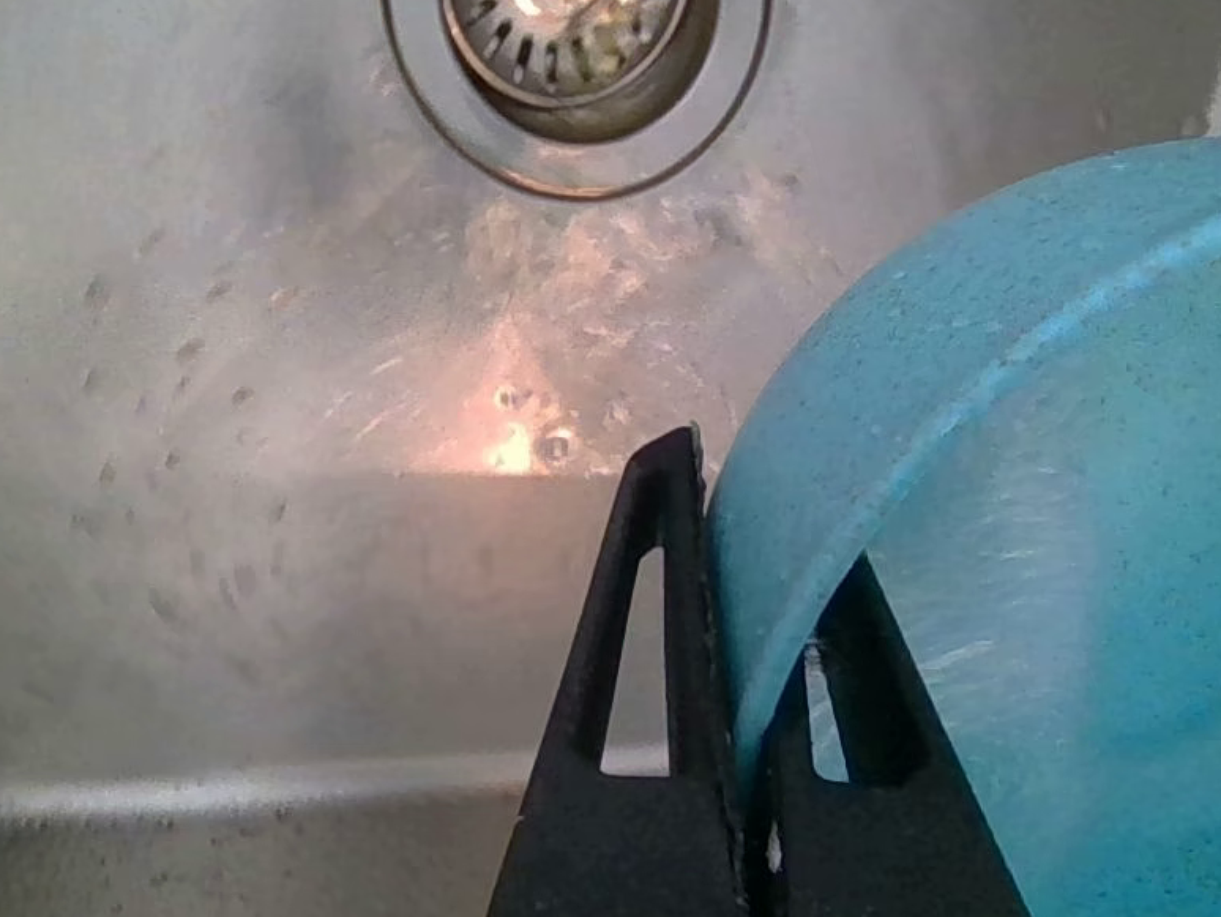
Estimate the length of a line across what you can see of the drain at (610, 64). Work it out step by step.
Actual span ≈ 11.5 cm
Opposite edges: (401, 64), (754, 64)
Span in pixels = 754 - 401 = 353 px
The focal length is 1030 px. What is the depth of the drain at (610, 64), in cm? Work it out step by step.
Distance = focal length × actual span / span in pixels = 1030 × 11.5 / 353 = 33.6 cm
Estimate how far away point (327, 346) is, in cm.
32.8
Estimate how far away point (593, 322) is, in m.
0.350
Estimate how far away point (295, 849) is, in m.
0.346
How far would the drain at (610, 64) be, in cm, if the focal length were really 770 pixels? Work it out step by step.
Distance = focal length × actual span / span in pixels = 770 × 11.5 / 353 = 25.1 cm
